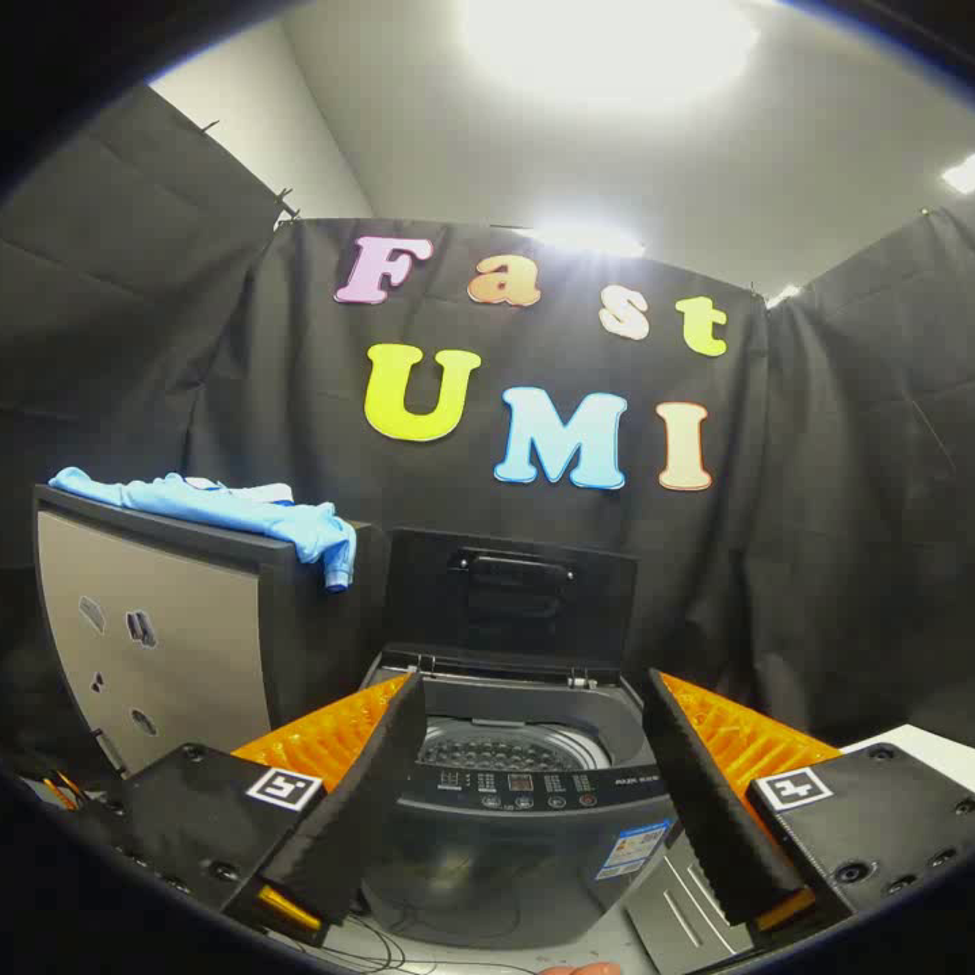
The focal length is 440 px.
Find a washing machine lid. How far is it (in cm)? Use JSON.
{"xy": [494, 600], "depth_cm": 62.5}
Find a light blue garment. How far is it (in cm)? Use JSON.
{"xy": [224, 505], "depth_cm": 35.4}
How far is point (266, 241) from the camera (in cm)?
98.5
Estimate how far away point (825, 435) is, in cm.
99.4
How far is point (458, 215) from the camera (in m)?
2.301
